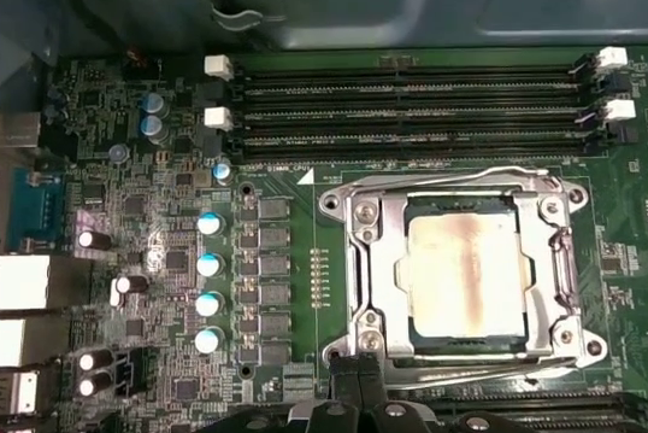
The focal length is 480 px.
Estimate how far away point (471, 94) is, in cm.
18.8
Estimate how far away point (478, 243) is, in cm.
17.1
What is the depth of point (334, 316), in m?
0.174
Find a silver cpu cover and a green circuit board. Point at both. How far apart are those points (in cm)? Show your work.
Silver cpu cover: pixel (461, 261), depth ≈ 17.0 cm
Green circuit board: pixel (643, 228), depth ≈ 18.1 cm
Gap across the image ≈ 7.4 cm
Depth gap = 18.1 − 17.0 = 1.1 cm
Distance = √(gap across the image² + depth gap²) = √(7.4² + 1.1²) = 7.5 cm
